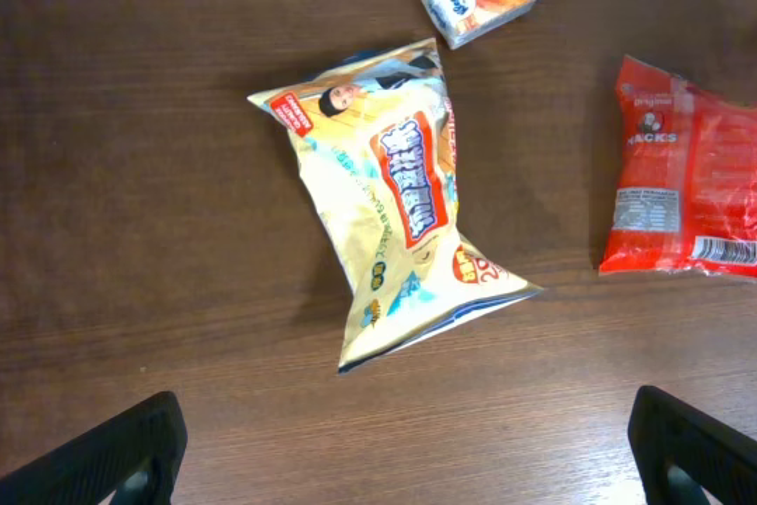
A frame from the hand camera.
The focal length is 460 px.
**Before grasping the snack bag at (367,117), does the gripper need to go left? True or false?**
True.

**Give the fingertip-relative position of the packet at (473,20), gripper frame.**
The packet at (473,20) is 1.8 inches to the right, 3.1 inches up and 11.7 inches forward.

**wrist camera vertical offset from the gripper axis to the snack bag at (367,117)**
That's 0.9 inches up, gripper frame.

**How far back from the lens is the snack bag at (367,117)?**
Around 11.2 inches.

